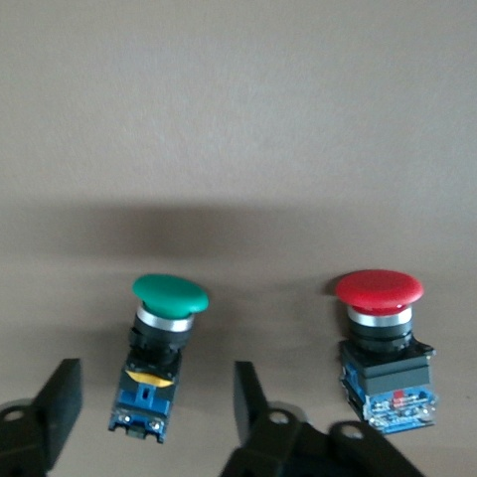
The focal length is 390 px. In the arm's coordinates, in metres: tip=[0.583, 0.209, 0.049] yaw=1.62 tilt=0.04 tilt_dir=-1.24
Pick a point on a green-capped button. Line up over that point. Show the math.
Green-capped button: pixel (170, 297)
Where the gripper would land: (165, 352)
Gap right in the picture ≈ 0.002 m
Gap up in the picture ≈ 0.028 m
Picture right, in the arm's axes = (cos(yaw), sin(yaw)) = (cos(1.62), sin(1.62)) = (-0.049, 0.999)
Picture up, in the arm's axes = (-sin(yaw), cos(yaw)) = (-0.999, -0.049)
Move = gap right × picture right + gap up × picture up = 0.002 × (-0.049, 0.999) + 0.028 × (-0.999, -0.049) = (-0.028, 0.001) m
New position = tip + move = (0.583, 0.209) + (-0.028, 0.001) = (0.555, 0.210) m
Length of the move = √((-0.028)² + 0.001²) = 0.028 m
Lined up before moving (within 0.02 m)? 0.028 ≥ 0.02, so no
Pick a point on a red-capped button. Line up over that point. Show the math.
Red-capped button: pixel (376, 292)
Where the gripper would land: (165, 352)
Gap right in the picture ≈ 0.103 m
Gap up in the picture ≈ 0.031 m
Picture right, in the arm's axes = (cos(yaw), sin(yaw)) = (cos(1.62), sin(1.62)) = (-0.049, 0.999)
Picture up, in the arm's axes = (-sin(yaw), cos(yaw)) = (-0.999, -0.049)
Move = gap right × picture right + gap up × picture up = 0.103 × (-0.049, 0.999) + 0.031 × (-0.999, -0.049) = (-0.036, 0.101) m
New position = tip + move = (0.583, 0.209) + (-0.036, 0.101) = (0.547, 0.310) m
Length of the move = √((-0.036)² + 0.101²) = 0.107 m
Lined up before moving (within 0.02 m)? 0.107 ≥ 0.02, so no
